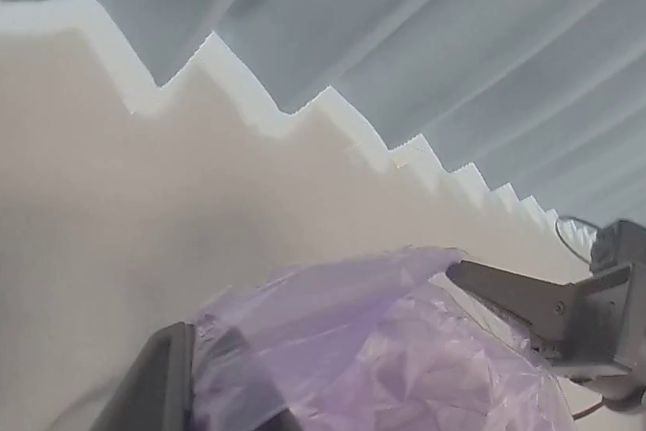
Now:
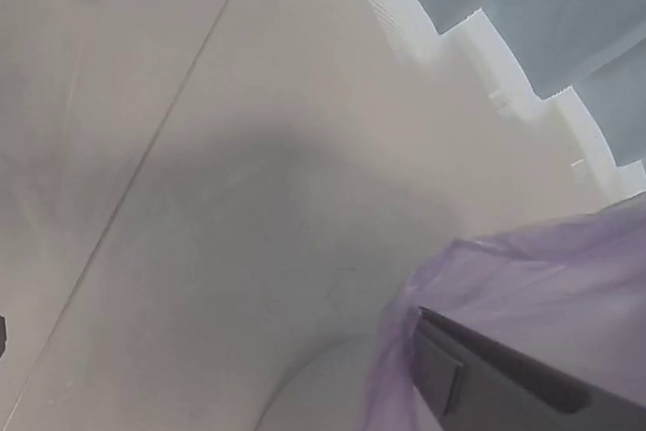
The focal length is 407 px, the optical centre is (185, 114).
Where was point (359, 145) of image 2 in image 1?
[77, 225]
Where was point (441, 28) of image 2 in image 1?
[161, 79]
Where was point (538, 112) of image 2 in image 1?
[291, 125]
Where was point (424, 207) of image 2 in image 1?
[155, 264]
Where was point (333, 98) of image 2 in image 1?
[45, 186]
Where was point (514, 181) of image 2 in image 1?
[266, 201]
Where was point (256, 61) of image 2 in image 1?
out of view
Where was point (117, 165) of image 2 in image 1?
out of view
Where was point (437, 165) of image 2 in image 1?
[168, 218]
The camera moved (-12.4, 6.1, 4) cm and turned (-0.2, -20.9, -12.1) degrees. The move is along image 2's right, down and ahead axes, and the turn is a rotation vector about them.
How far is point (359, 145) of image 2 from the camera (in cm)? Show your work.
In image 1: (77, 225)
Lens distortion: too large to triangulate
Depth by eye ≈ 31.0 cm
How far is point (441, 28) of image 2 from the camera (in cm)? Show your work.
In image 1: (161, 79)
Lens distortion: too large to triangulate
Depth by eye ≈ 36.9 cm
